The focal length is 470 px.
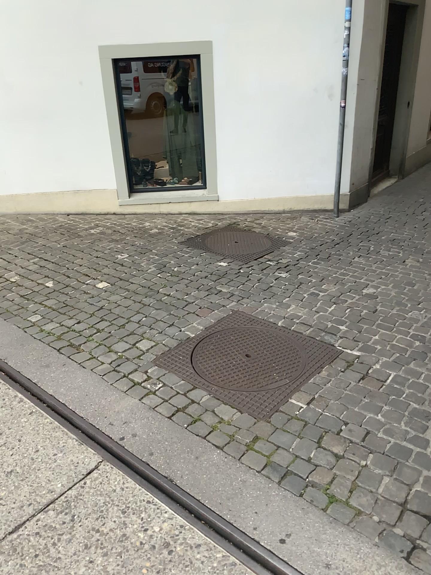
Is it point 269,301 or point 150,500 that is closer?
point 150,500

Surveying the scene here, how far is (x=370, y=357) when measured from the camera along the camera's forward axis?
107 inches

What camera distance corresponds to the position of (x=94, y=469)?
2.00m

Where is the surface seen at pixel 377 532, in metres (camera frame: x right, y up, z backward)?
(0.58, -0.89, -1.68)

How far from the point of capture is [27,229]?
4977 mm

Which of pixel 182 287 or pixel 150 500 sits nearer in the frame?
pixel 150 500

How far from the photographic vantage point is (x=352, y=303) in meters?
3.39

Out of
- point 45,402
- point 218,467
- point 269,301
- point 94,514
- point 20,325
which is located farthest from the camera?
point 269,301

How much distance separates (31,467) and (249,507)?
95cm

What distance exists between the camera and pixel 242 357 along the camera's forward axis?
276 centimetres

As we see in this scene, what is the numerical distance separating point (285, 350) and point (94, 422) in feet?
3.85

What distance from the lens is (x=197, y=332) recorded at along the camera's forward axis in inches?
119

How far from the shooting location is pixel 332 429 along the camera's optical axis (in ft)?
7.13

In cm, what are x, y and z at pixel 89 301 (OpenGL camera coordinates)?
(-91, -14, -345)

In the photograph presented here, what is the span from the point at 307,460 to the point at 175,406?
0.70 metres

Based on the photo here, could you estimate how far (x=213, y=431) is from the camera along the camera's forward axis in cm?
219

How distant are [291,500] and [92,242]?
11.0 ft

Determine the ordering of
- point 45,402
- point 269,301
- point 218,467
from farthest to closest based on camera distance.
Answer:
point 269,301 > point 45,402 > point 218,467

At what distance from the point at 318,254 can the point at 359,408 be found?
2252 millimetres

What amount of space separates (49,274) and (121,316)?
3.42ft

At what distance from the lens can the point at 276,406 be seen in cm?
235

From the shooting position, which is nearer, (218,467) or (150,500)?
(150,500)

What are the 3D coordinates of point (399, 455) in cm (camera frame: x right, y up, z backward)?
(78, -74, -200)
